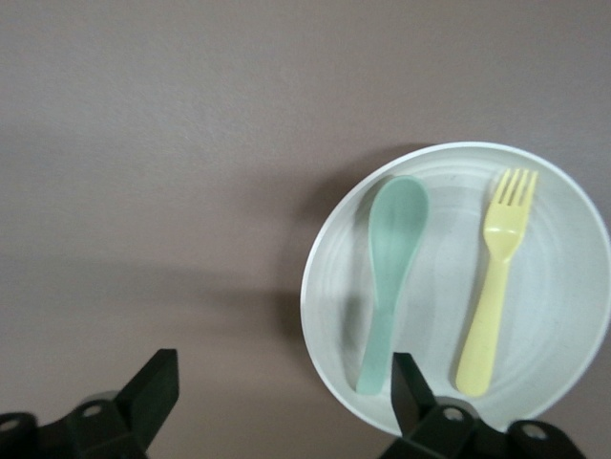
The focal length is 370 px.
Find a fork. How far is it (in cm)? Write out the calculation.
Position in the image: (508, 212)
Edge pixels: (465, 394), (518, 169)
Size in pixels = √((518 - 465)² + (394 - 169)²) = 231 px
True size ≈ 16.2 cm
Depth = focal length × true size / size in pixels = 370 × 16.2 / 231 = 25.9 cm
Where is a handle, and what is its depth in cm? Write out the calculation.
Position in the image: (475, 363)
Edge pixels: (470, 395), (496, 258)
Size in pixels = √((496 - 470)² + (395 - 258)²) = 139 px
True size ≈ 10.2 cm
Depth = focal length × true size / size in pixels = 370 × 10.2 / 139 = 27.2 cm
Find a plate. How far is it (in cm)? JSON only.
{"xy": [557, 311], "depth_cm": 26.1}
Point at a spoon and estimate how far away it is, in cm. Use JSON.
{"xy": [399, 207], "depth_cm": 23.1}
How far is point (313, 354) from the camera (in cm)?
23.7
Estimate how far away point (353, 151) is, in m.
0.240
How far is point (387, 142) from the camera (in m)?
0.239
